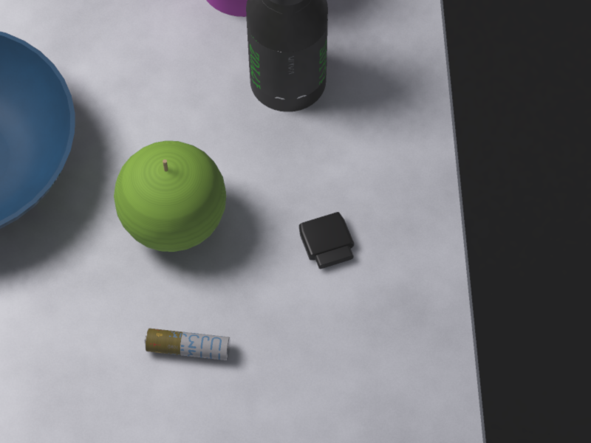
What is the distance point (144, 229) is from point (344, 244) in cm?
12.7

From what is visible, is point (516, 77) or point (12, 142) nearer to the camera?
point (12, 142)

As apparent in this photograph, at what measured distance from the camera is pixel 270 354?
2.983 feet

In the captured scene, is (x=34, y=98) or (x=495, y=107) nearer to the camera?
(x=34, y=98)

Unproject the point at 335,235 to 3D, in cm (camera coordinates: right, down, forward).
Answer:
(2.5, 0.9, 93.9)

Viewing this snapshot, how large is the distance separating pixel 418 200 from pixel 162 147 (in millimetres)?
171

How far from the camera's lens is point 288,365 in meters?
0.905

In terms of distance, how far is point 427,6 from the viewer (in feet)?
3.396

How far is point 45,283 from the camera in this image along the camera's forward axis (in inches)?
36.73

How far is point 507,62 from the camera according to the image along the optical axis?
1.985 metres

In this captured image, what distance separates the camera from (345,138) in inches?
38.72

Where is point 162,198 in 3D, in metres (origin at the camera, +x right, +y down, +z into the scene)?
(-0.080, -0.014, 0.893)

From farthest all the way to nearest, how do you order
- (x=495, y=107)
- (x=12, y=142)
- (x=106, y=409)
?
(x=495, y=107)
(x=12, y=142)
(x=106, y=409)

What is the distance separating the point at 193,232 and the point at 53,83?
147mm

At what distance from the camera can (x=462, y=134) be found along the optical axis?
6.337 ft

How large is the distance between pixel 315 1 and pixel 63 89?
171mm

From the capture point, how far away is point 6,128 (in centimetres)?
98.3
